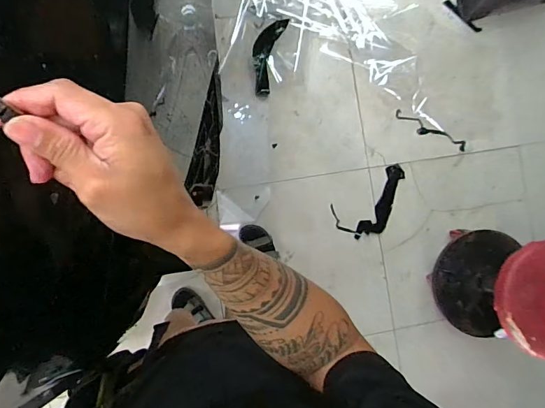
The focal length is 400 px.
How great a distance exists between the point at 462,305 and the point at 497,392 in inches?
13.30

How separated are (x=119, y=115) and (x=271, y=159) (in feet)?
3.977

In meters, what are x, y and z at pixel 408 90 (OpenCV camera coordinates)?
(0.510, -0.424, 1.473)

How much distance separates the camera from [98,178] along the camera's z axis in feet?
0.735

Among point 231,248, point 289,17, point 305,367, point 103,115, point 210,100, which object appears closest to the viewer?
point 103,115

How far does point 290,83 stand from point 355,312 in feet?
2.892

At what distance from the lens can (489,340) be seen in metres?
1.313

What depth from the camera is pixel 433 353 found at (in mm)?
1457

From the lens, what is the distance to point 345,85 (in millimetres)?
1464

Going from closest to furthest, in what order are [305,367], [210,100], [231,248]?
[231,248] → [305,367] → [210,100]

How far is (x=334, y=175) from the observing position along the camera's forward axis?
1463 mm

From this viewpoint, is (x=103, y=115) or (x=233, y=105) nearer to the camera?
(x=103, y=115)

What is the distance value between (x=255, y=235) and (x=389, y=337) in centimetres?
64.5

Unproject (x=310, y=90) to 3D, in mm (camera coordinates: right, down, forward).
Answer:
(138, -413, 1445)

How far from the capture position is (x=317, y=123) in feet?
4.796

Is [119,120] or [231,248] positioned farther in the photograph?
[231,248]

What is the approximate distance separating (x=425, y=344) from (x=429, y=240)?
1.261ft

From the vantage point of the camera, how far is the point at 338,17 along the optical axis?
1.373 m

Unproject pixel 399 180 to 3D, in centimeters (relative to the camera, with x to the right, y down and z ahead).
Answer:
(48.5, -8.9, 150.2)

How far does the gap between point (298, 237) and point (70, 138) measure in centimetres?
124.4

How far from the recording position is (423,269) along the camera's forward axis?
1.449m

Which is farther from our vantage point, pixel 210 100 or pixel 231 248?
pixel 210 100

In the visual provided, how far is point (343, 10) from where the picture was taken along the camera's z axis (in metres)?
1.360
